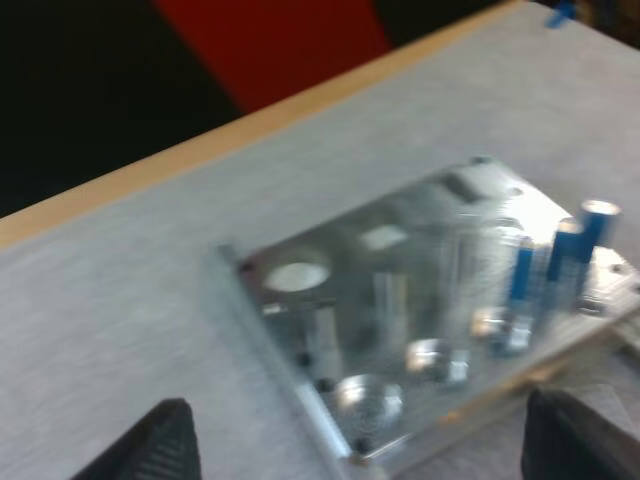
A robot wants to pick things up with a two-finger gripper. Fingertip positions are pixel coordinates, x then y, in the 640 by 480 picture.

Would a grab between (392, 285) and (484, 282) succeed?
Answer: No

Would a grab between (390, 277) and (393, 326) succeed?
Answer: Yes

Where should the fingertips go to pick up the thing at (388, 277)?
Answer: [[348, 294], [436, 308]]

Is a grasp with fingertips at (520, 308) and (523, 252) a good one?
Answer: No

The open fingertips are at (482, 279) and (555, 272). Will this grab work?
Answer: No

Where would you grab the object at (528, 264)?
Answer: [[505, 258], [533, 302]]

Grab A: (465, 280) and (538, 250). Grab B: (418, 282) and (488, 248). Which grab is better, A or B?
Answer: B

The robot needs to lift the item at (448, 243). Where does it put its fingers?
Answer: [[411, 266], [494, 261]]

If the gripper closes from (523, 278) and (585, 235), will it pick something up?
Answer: No

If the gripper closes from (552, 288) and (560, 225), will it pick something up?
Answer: No

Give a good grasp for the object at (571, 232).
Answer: [[535, 244], [582, 272]]

